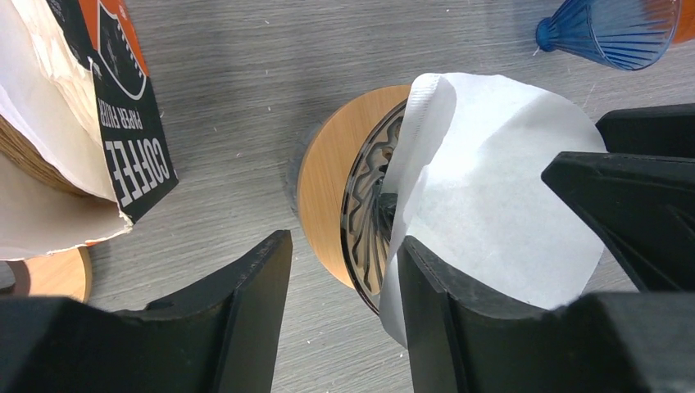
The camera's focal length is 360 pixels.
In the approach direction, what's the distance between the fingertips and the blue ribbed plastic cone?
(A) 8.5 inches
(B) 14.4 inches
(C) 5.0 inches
A
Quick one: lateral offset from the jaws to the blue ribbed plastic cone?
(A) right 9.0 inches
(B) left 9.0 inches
A
